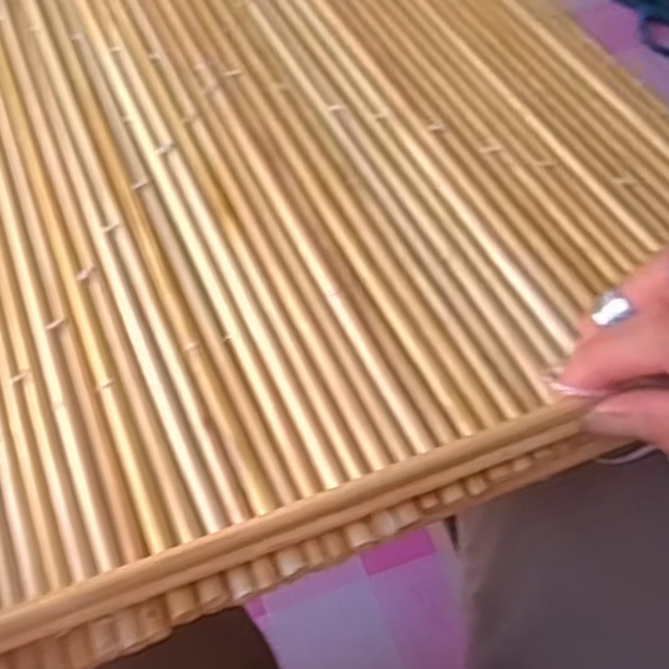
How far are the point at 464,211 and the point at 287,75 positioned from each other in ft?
0.36

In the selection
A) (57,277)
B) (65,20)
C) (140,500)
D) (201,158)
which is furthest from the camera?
(65,20)

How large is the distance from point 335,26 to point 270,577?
0.28 meters

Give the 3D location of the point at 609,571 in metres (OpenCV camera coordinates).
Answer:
(0.101, 0.089, 0.347)

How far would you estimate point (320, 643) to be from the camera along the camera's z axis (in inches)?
26.25

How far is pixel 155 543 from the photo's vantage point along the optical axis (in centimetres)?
26.6

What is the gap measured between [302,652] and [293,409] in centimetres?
42.5

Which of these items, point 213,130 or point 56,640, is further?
point 213,130

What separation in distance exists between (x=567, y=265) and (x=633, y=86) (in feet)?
0.37

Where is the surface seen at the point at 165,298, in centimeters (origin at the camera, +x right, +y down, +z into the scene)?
(-6.5, -1.4, 32.4)

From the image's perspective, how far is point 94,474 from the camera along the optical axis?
0.28 meters

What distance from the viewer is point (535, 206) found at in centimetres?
36.8

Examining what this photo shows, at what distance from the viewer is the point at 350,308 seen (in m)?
0.33

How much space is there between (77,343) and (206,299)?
51 millimetres

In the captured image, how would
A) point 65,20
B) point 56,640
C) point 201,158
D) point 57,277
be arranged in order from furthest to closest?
point 65,20
point 201,158
point 57,277
point 56,640

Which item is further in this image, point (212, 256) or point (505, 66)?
point (505, 66)

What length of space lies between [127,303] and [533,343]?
149 mm

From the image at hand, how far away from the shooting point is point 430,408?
1.002 ft

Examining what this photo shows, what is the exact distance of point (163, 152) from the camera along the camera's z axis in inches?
14.60

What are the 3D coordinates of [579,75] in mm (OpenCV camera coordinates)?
(108, -118, 418)

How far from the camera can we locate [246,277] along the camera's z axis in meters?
0.33

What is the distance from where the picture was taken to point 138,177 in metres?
0.36

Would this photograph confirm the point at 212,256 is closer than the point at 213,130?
Yes
